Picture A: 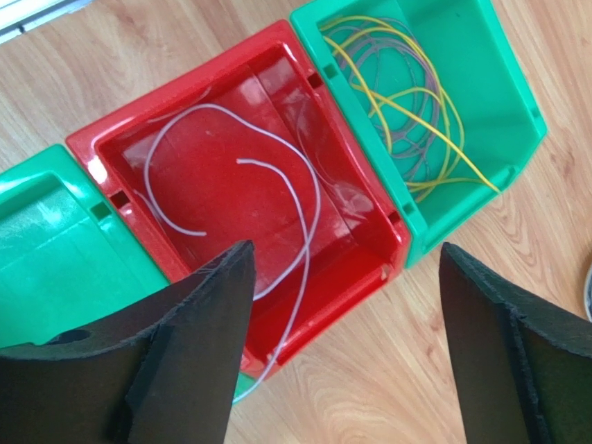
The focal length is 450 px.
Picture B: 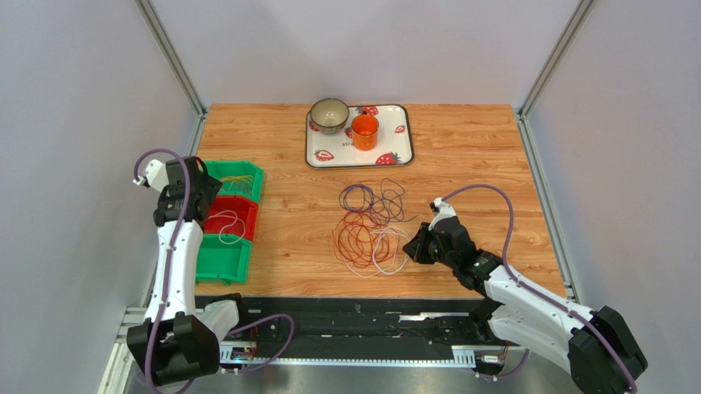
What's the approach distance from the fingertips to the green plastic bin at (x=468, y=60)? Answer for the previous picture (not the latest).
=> ~0.191 metres.
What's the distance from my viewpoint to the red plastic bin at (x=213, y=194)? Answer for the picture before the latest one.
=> ~0.296 metres.
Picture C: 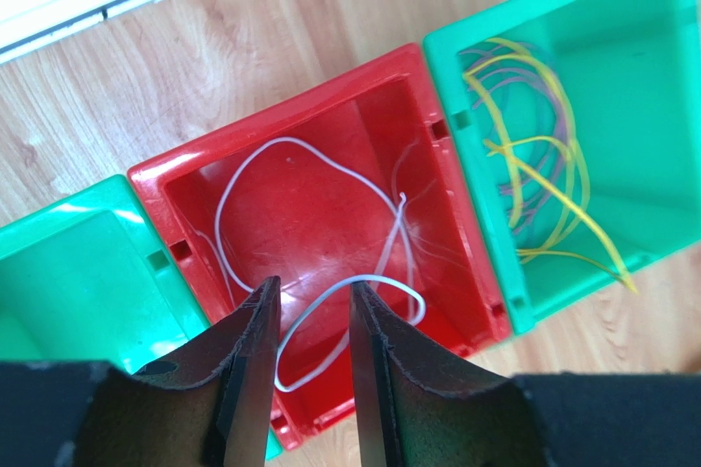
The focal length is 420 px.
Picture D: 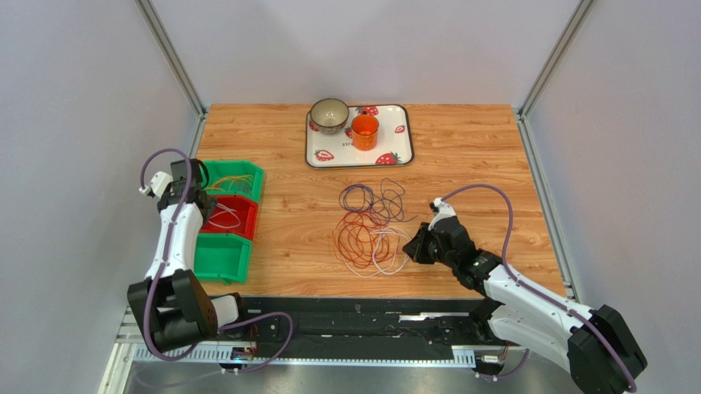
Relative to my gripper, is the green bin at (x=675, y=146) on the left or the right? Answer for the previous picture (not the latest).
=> Right.
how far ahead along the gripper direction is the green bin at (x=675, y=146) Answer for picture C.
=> ~0.084 metres.
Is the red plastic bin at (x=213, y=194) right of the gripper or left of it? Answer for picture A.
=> Left.
